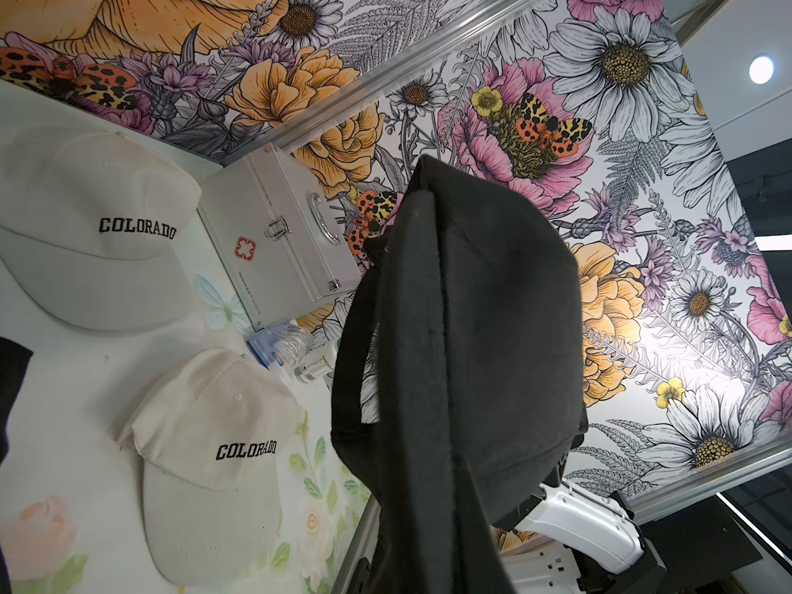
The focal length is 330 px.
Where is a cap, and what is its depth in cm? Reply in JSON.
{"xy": [88, 205], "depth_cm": 34.6}
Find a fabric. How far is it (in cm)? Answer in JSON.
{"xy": [434, 469], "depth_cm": 7.1}
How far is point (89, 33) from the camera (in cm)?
38.0
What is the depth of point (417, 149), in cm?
72.8
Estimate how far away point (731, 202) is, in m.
0.696
